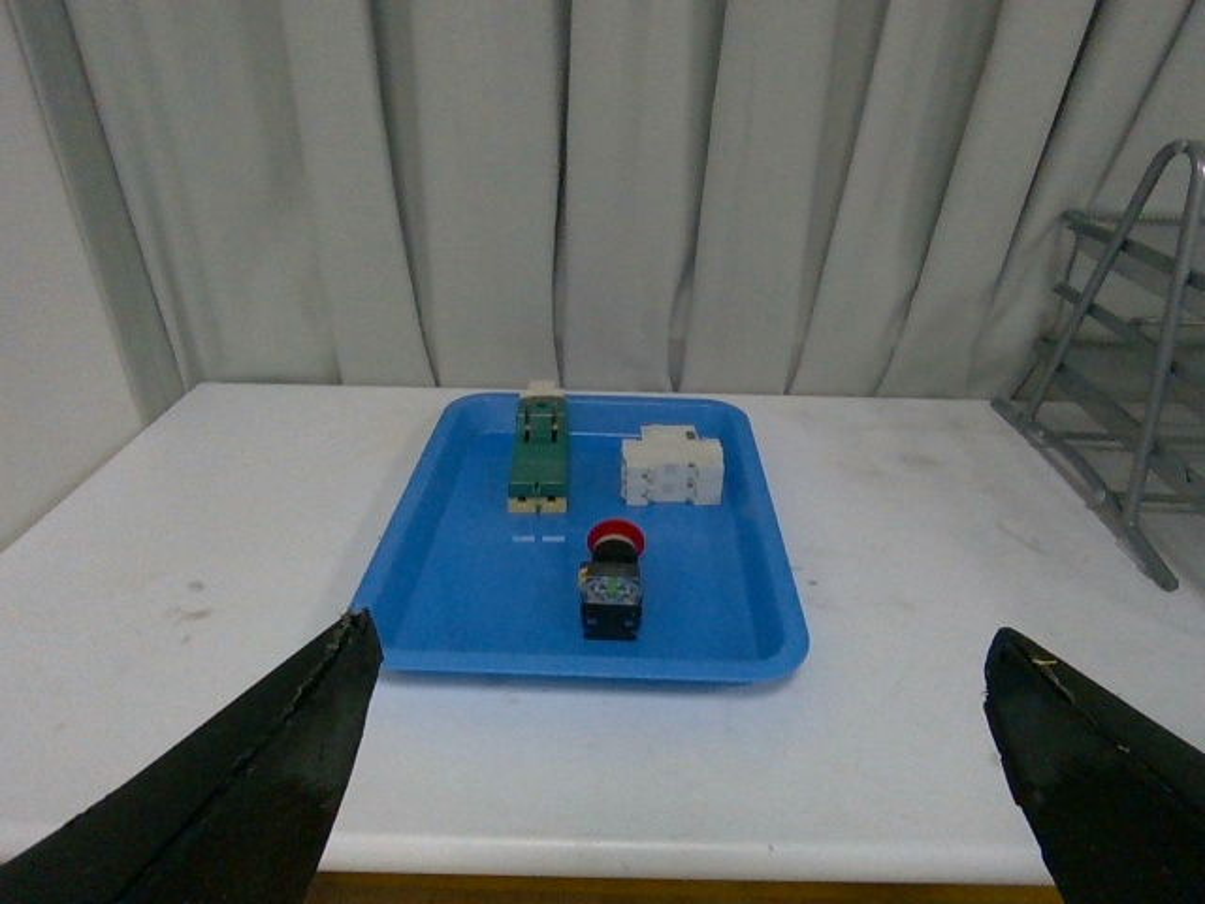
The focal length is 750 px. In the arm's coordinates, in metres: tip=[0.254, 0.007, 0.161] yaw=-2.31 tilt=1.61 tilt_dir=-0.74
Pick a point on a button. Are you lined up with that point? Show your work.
Button: pixel (612, 581)
Spot straight below the gripper: below the image
Error right in the image ≈ 0.003 m
Error up in the image ≈ 0.291 m
Image right, in the arm's axes = (cos(yaw), sin(yaw)) = (cos(-2.31), sin(-2.31)) = (-0.674, -0.739)
Image up, in the arm's axes = (-sin(yaw), cos(yaw)) = (0.739, -0.674)
Move = error right × image right + error up × image up = 0.003 × (-0.674, -0.739) + 0.291 × (0.739, -0.674) = (0.213, -0.198) m
Target = tip + move = (0.254, 0.007) + (0.213, -0.198) = (0.467, -0.191) m
Distance to move = √(0.213² + (-0.198)²) = 0.291 m
Lined up (within 0.02 m)? 0.291 ≥ 0.02, so no
